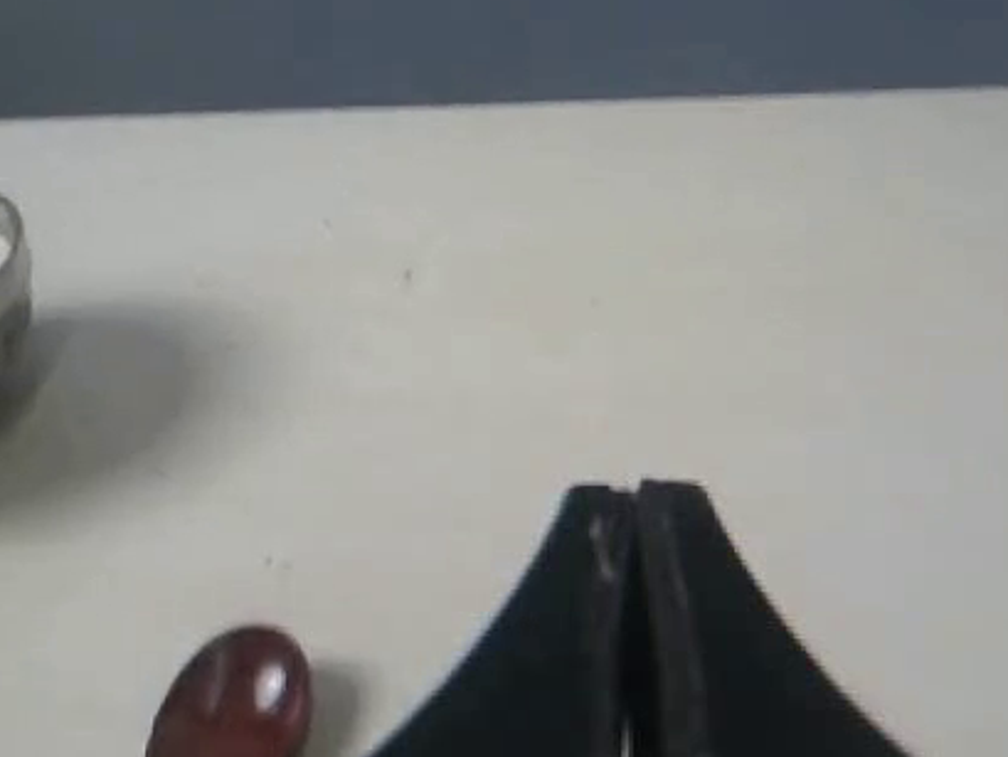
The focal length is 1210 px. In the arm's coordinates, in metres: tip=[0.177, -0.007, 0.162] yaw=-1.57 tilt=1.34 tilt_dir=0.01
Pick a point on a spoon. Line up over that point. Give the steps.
Spoon: pixel (230, 733)
Going straight down, the gripper lands: below the picture
Offset right in the picture: about -0.110 m
Offset up in the picture: about 0.110 m
Picture right, in the arm's axes = (cos(yaw), sin(yaw)) = (cos(-1.57), sin(-1.57)) = (0.001, -1.000)
Picture up, in the arm's axes = (-sin(yaw), cos(yaw)) = (1.000, 0.001)
Move = offset right * picture right + offset up * picture up = -0.110 * (0.001, -1.000) + 0.110 * (1.000, 0.001) = (0.110, 0.110) m
New position = tip + move = (0.177, -0.007) + (0.110, 0.110) = (0.287, 0.103) m
Length of the move = sqrt(0.110^2 + 0.110^2) = 0.156 m
Already lined up (within 0.02 m)? 0.156 >= 0.02, so no
